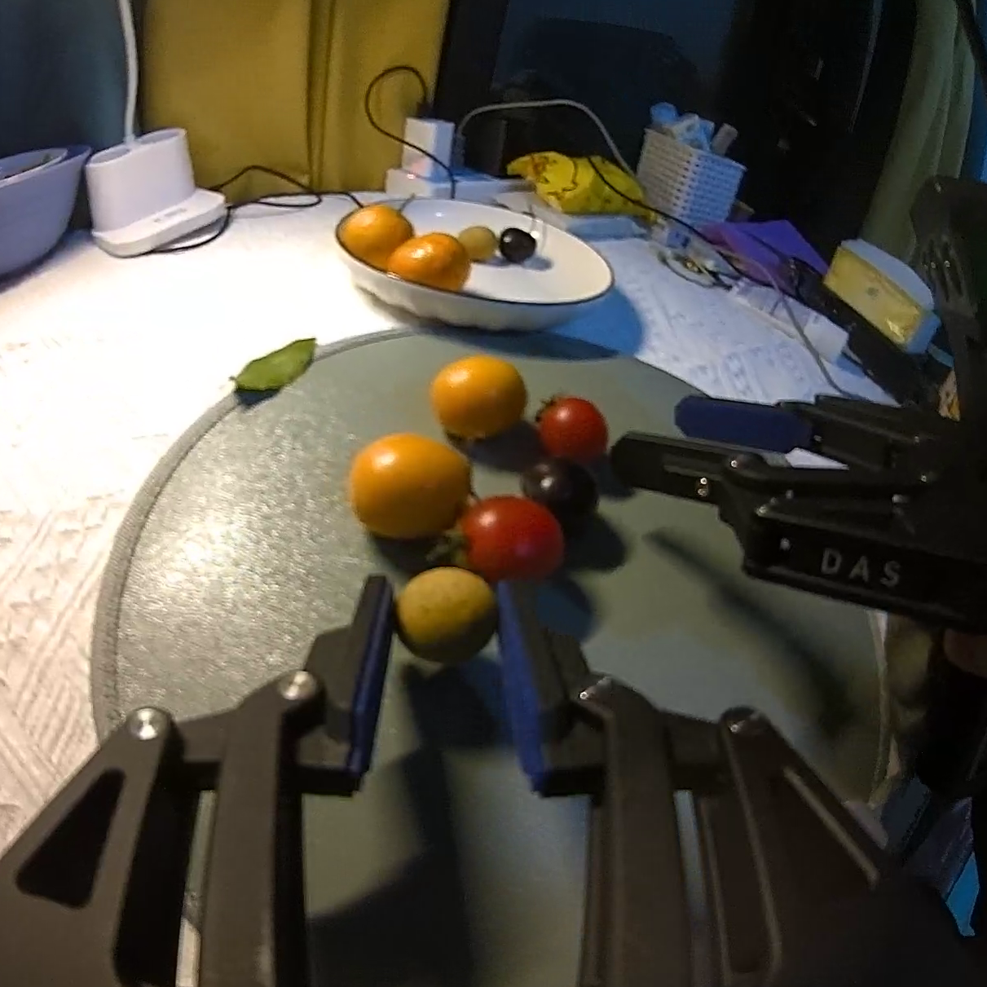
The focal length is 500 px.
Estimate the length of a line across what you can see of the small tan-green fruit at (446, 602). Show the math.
True size ≈ 2.4 cm
Opposite edges: (446, 567), (446, 665)
Size in pixels = 665 - 567 = 98 px
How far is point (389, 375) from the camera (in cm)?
22.1
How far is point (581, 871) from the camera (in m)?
0.094
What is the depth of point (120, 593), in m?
0.127
